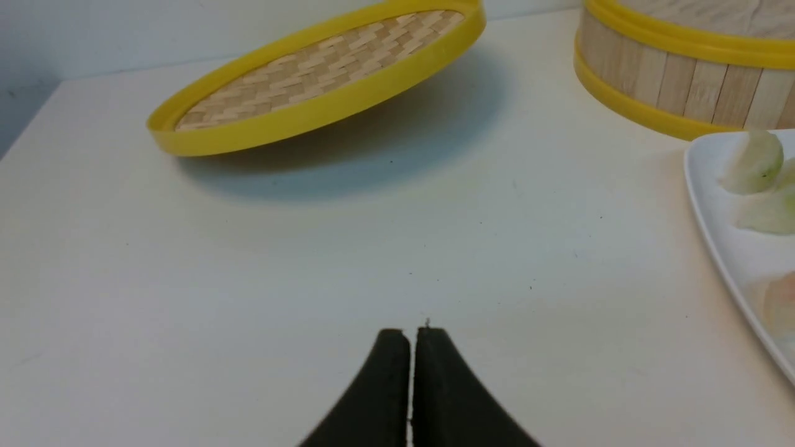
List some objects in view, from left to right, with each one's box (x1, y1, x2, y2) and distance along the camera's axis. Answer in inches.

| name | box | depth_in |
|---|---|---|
| yellow bamboo steamer lid | [147, 0, 485, 156] | 17.1 |
| yellow bamboo steamer | [575, 0, 795, 140] | 13.6 |
| white plate | [684, 130, 795, 384] | 11.2 |
| pale green dumpling | [722, 130, 784, 194] | 12.1 |

